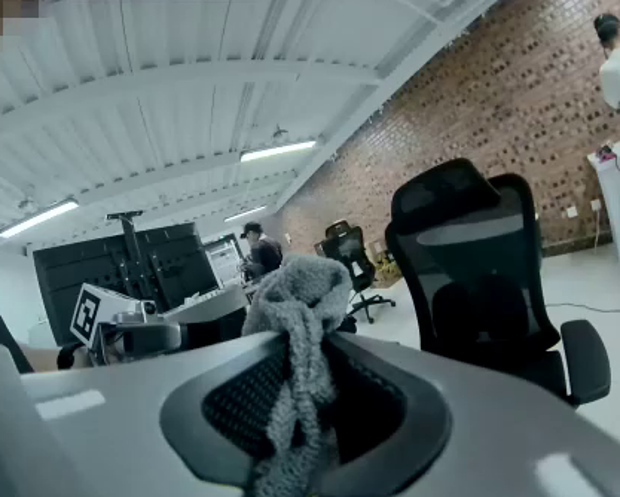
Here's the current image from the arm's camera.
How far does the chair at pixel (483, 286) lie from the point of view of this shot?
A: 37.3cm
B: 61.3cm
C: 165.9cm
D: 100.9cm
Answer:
B
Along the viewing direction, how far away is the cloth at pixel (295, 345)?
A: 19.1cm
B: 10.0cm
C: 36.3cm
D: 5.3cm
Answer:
B
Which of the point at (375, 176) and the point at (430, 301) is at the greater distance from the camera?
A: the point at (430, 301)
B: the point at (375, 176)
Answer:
B
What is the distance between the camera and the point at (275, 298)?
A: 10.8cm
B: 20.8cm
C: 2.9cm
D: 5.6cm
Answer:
A
